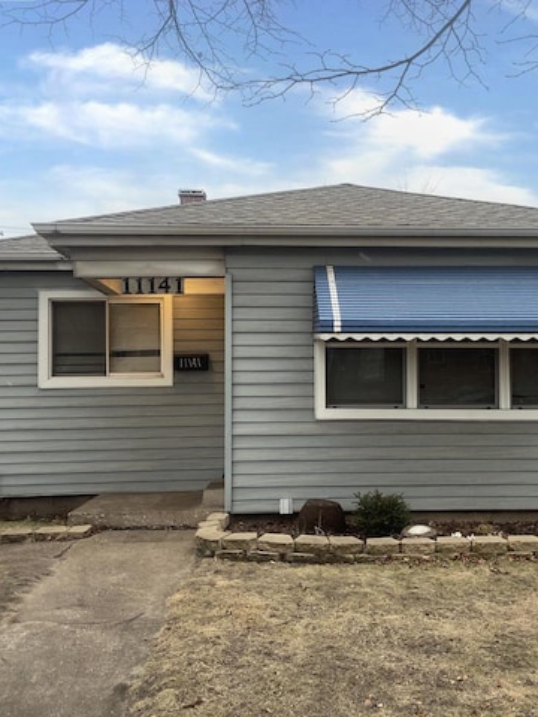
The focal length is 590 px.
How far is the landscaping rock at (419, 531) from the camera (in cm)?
540.6
